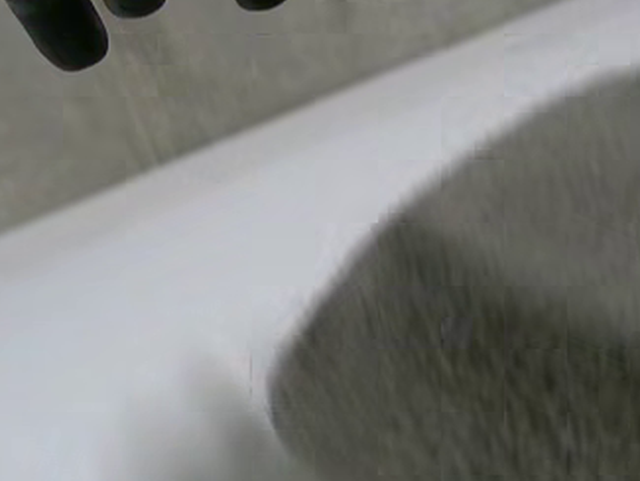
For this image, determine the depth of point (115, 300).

Close to 48.6cm.

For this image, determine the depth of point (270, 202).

Close to 55.2cm.

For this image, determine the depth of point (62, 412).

Close to 39.7cm.

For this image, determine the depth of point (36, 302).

Close to 50.9cm.

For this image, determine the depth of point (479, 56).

Close to 70.8cm.

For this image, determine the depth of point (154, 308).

Close to 46.8cm.

